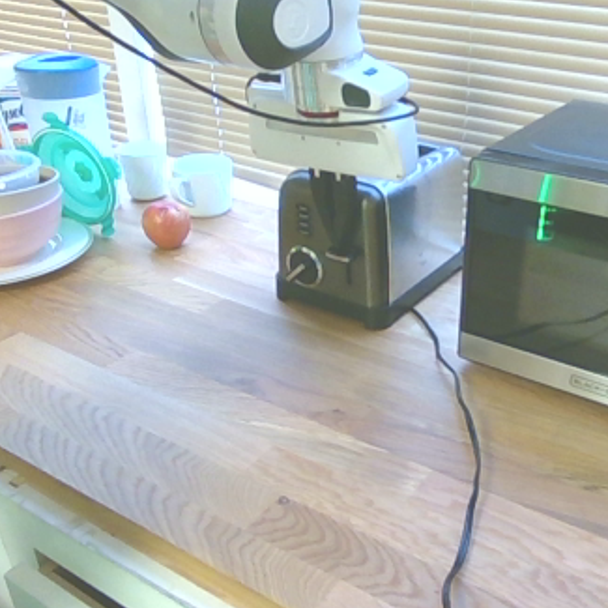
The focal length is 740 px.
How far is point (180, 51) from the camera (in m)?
0.685
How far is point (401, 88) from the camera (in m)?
0.726
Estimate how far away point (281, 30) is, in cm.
62.6
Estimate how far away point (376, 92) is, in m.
0.705
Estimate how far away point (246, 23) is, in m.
0.612
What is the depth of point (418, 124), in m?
0.754
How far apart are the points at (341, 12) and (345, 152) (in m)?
0.140
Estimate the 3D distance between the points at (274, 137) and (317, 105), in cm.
9.8
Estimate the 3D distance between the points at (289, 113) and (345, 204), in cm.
11.4
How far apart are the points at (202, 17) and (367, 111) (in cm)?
17.5
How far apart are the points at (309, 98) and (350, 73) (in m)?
0.048
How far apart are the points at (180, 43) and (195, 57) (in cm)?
1.7
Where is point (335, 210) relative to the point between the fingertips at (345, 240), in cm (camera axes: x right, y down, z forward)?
-0.9, -3.0, -3.0
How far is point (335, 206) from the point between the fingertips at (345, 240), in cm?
4.7
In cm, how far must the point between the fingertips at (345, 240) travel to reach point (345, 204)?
5.6
